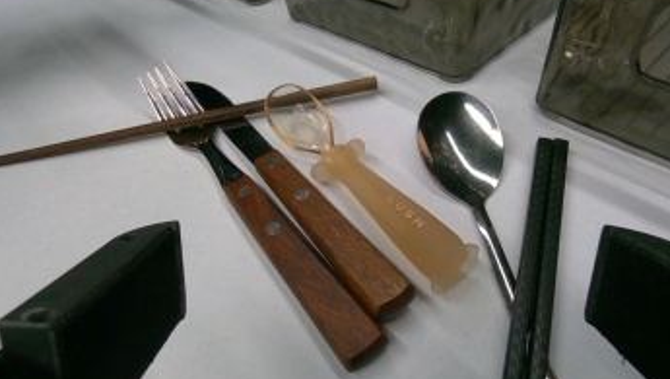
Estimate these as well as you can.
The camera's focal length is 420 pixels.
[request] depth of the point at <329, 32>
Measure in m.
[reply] 0.281 meters
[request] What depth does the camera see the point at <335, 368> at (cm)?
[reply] 13.2 centimeters
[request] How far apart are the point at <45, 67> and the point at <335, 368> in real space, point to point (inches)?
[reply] 12.6 inches
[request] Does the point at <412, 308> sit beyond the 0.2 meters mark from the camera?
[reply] no
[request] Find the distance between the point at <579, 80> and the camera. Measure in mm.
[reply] 172 millimeters
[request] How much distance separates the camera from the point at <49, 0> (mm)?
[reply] 415 millimeters
